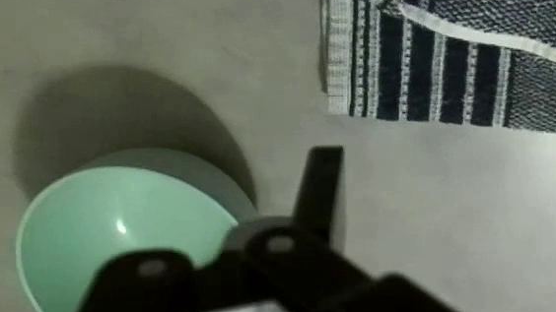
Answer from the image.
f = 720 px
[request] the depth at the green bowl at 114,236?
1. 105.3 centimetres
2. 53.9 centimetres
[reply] 2
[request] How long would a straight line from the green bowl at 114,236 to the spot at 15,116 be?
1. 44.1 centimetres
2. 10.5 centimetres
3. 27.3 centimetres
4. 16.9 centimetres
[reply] 2
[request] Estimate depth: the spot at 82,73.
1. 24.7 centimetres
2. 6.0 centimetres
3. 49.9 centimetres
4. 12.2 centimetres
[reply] 3
